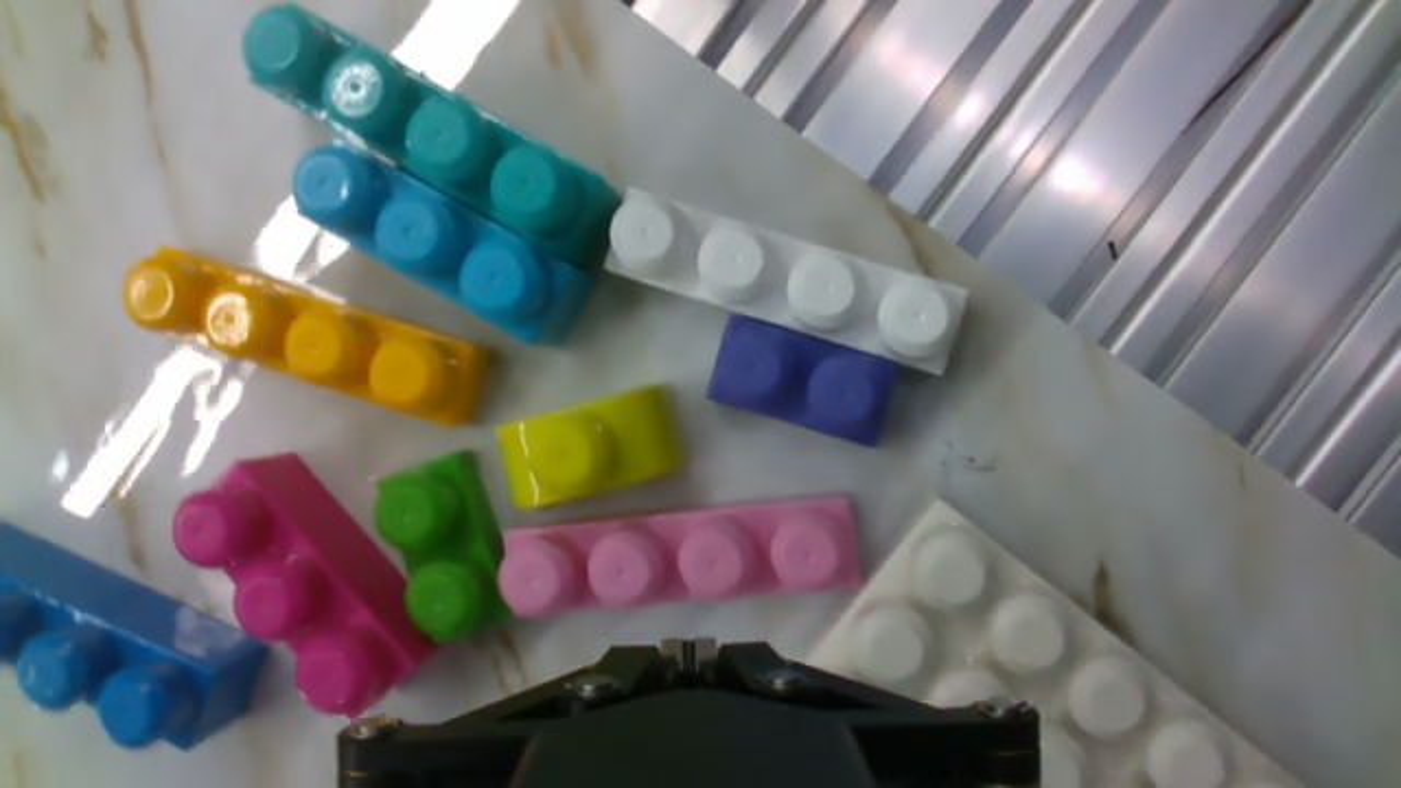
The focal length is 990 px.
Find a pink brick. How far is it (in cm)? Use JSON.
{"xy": [265, 528], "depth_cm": 34.3}
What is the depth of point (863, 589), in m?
0.341
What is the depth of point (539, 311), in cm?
33.5
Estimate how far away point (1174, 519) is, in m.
0.355
